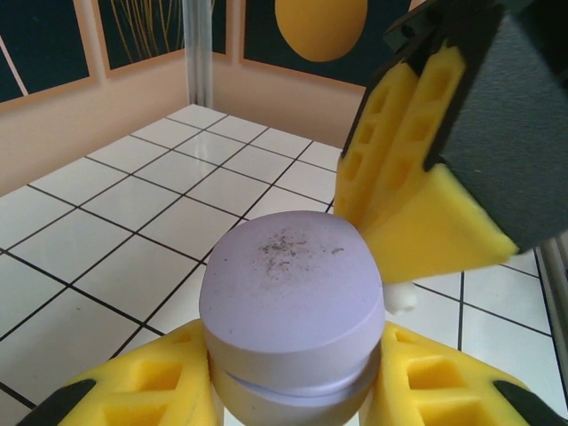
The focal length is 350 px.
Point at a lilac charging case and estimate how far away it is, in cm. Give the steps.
Position in the image: (293, 306)
Edges: (201, 319), (384, 317)
Size in the image = sqrt((384 - 201)**2 + (319 - 317)**2) = 183 px
Real size ~ 3.6 cm
Depth = focal length * real size / size in the image = 350 * 3.6 / 183 = 6.9 cm
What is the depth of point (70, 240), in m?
0.426
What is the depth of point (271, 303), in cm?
6.8
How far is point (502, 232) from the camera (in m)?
0.084
